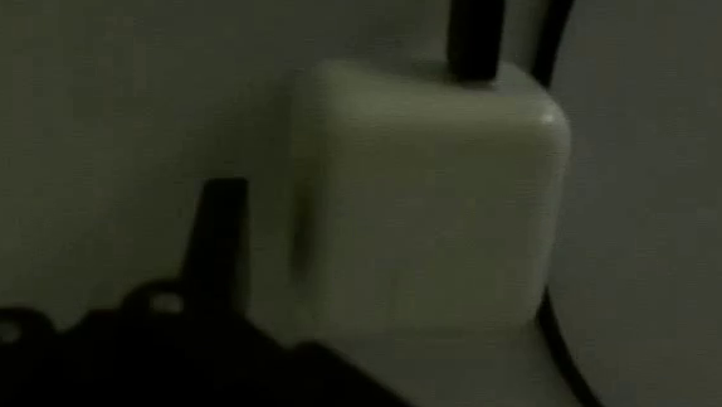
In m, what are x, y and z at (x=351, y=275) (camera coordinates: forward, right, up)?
(0.147, -0.002, -0.011)

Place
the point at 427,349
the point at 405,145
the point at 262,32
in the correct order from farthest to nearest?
the point at 427,349 → the point at 262,32 → the point at 405,145

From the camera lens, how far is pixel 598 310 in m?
0.201

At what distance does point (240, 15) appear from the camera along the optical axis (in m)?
0.160

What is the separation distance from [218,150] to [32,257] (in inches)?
1.61

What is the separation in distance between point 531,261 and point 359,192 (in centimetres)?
3.2

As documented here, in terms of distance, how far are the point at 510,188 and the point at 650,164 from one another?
54 mm

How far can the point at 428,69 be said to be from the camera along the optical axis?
154mm

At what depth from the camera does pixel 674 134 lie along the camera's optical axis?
0.184 metres

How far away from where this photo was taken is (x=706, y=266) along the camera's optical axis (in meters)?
0.200

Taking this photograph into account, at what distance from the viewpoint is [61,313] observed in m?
0.181

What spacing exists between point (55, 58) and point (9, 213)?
3.2cm

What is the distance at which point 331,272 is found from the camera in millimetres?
147

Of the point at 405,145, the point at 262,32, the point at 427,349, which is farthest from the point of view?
the point at 427,349

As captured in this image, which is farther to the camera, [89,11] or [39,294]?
[39,294]

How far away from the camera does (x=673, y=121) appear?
0.183 m

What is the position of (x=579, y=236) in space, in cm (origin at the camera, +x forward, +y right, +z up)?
(19.2, 4.5, -0.6)

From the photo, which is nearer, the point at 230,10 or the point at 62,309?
the point at 230,10

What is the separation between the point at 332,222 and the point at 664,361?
10.3 centimetres

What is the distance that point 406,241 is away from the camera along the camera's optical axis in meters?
0.146

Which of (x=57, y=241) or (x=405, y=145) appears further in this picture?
(x=57, y=241)

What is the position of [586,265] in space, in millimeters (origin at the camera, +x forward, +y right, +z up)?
(195, 47, -12)
